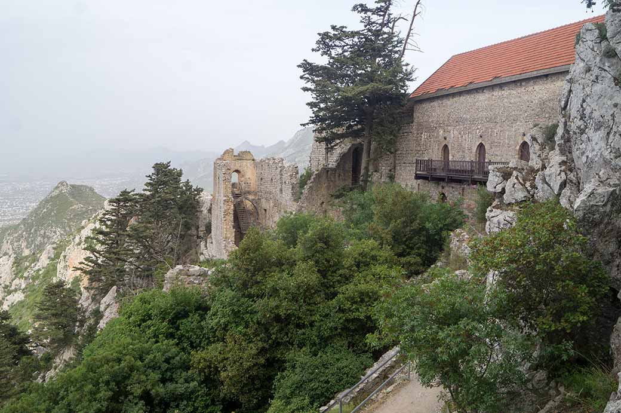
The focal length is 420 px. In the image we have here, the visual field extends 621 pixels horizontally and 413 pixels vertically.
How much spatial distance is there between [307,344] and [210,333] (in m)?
2.91

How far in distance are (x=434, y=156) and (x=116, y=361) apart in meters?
16.8

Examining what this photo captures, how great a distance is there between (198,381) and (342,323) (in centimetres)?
412

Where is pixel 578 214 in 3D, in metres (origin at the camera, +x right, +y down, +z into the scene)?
(5.11, 0.15, 8.05)

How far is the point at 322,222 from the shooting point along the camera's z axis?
12.9 metres

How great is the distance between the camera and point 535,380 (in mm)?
7480

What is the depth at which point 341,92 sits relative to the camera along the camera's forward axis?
2055 centimetres

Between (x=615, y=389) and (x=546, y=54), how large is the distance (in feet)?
47.1

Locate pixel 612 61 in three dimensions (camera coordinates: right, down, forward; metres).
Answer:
(6.75, -3.25, 9.47)

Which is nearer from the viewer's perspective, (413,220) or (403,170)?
(413,220)

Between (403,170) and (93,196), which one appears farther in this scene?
(93,196)

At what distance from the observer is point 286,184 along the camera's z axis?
80.1ft

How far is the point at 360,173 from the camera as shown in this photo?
2517 cm

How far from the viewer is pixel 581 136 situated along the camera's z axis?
977cm

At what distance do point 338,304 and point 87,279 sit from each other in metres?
25.8

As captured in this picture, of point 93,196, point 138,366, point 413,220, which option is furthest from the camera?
point 93,196

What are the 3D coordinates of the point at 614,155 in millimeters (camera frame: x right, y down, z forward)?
(6201, -1049, 8641)

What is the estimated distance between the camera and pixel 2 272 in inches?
1922

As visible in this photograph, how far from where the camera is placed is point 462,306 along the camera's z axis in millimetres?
6562

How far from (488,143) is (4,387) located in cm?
2175

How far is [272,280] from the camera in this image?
11758 millimetres

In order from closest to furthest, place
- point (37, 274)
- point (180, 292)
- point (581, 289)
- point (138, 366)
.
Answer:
1. point (581, 289)
2. point (138, 366)
3. point (180, 292)
4. point (37, 274)

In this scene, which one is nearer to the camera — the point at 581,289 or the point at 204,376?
the point at 581,289
